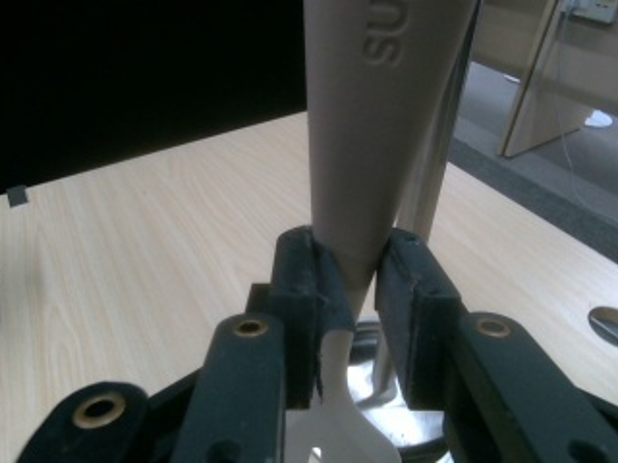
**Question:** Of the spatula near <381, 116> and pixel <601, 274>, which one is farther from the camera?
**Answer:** pixel <601, 274>

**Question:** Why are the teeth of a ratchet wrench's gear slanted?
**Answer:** The slant lets the pawl slide over the teeth in one direction and lock against them in the other.

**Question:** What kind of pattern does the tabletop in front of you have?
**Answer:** It has a pale wood-grain pattern.

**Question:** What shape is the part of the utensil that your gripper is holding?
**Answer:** It is a long, rounded shaft that narrows toward the bottom.

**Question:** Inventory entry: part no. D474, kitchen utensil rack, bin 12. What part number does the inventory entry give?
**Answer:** D474

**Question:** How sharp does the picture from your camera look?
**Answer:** Slightly soft and grainy

